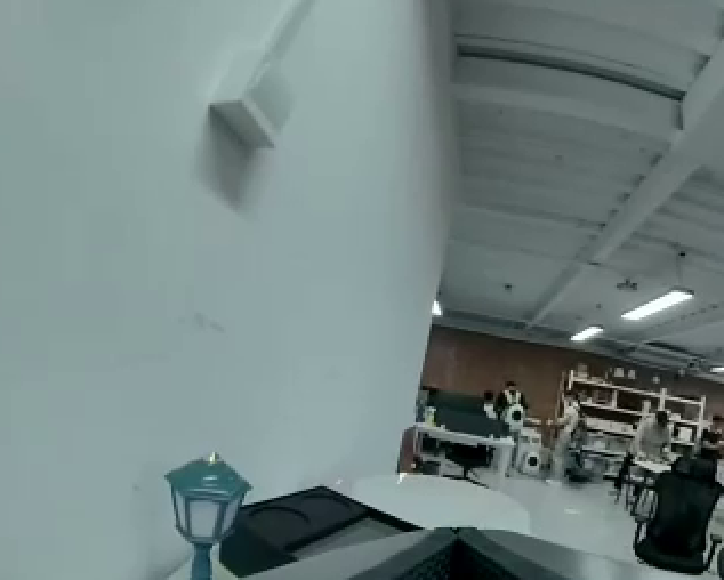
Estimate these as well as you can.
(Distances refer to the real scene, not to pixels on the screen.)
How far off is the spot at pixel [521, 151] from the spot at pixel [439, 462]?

3.70 m

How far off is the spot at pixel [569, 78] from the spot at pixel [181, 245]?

1.84 m

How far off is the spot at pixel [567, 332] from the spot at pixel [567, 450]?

1.77 m

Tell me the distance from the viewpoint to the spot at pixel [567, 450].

3.93 m

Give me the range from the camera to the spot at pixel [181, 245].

0.38 m

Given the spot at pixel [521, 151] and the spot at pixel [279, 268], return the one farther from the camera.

the spot at pixel [521, 151]

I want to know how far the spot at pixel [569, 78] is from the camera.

1.40 m

